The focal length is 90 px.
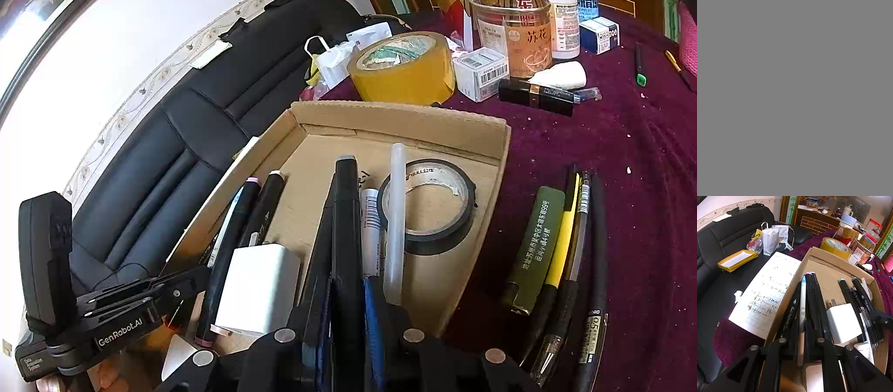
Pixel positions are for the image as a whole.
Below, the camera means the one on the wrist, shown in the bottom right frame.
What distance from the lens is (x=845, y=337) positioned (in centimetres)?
10.2

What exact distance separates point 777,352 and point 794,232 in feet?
3.862

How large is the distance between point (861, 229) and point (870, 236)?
0.986 meters

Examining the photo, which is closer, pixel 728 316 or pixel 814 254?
pixel 728 316

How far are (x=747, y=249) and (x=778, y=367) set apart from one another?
0.978 metres

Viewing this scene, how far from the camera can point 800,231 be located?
3.162ft

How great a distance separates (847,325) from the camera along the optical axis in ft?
0.369

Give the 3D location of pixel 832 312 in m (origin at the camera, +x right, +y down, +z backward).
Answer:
(0.054, 0.027, -0.123)

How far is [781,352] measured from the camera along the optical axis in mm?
65

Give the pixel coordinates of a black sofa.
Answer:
(704,256)

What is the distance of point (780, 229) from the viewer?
30.70 inches

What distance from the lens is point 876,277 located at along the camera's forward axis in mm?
286

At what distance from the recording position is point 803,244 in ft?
0.961

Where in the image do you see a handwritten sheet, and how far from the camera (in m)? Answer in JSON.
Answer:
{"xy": [766, 292], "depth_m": 0.158}

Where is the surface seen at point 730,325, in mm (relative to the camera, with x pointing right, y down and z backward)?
(-106, 49, -118)

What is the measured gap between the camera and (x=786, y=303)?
0.128 m

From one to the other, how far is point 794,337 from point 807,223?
139.7 cm

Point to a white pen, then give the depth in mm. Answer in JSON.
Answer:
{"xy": [803, 304], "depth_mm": 135}

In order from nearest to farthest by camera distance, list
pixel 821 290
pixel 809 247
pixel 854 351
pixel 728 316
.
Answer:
pixel 854 351 → pixel 728 316 → pixel 821 290 → pixel 809 247

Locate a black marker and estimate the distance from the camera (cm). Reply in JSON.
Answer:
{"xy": [791, 310], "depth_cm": 13.0}

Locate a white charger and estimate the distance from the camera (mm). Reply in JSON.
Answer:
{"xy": [844, 322], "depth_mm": 114}

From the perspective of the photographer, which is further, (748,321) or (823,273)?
(823,273)

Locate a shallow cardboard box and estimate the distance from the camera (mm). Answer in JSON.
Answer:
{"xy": [834, 259], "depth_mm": 204}
